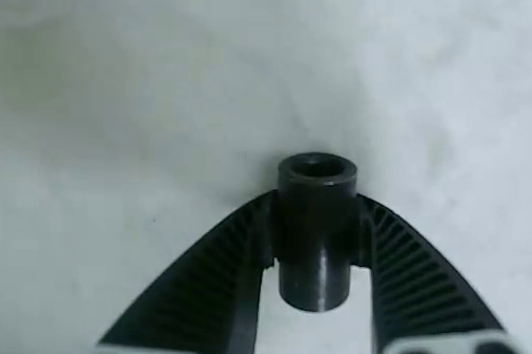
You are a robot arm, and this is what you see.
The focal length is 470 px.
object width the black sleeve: 23 millimetres
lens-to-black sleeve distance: 118 millimetres
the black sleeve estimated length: 42 millimetres
